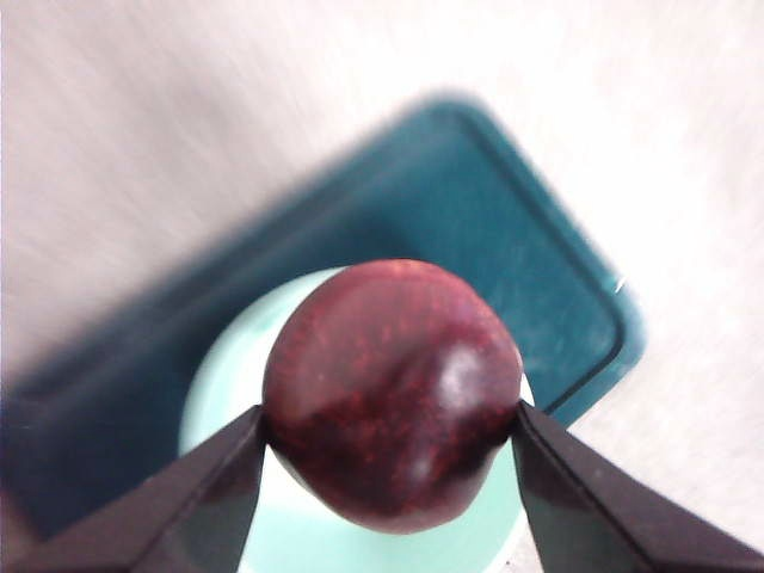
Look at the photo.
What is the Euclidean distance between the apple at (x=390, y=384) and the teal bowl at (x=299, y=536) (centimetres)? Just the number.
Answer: 13.4
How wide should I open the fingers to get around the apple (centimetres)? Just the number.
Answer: 5.2
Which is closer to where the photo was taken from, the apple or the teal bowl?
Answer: apple
